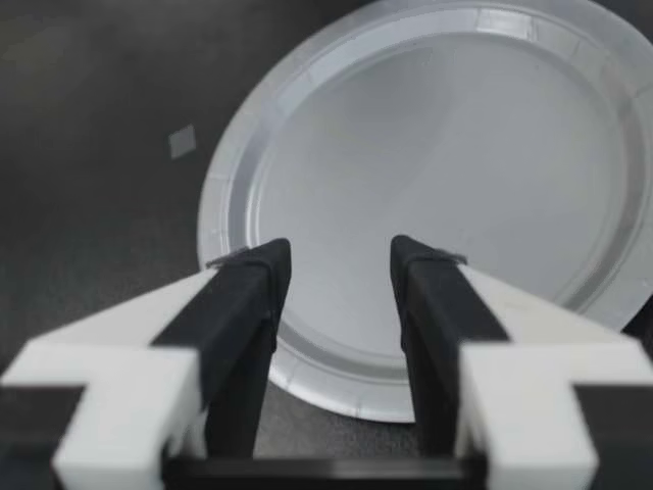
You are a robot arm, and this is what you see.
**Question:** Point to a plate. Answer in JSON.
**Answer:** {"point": [459, 153]}

